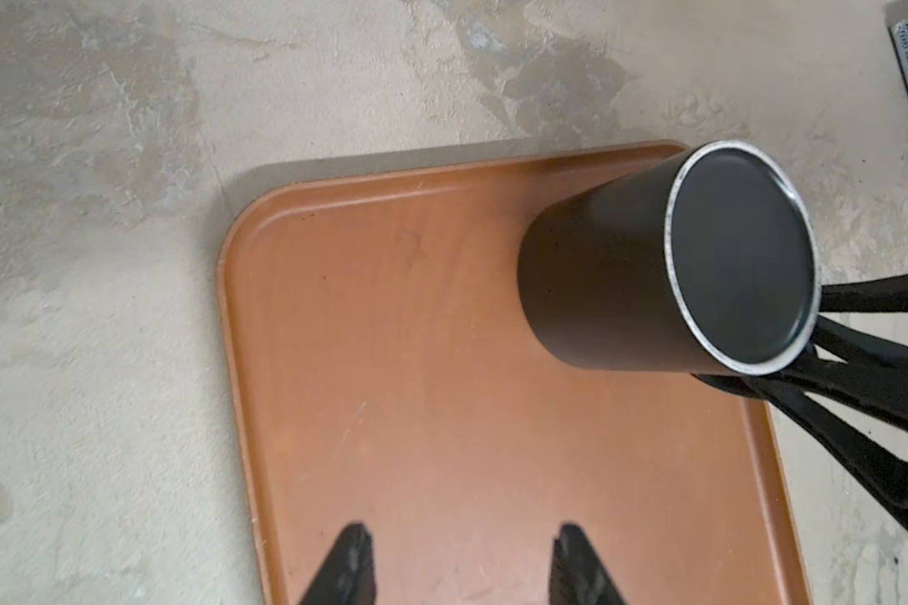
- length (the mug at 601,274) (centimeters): 12.2
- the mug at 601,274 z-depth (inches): 8.6
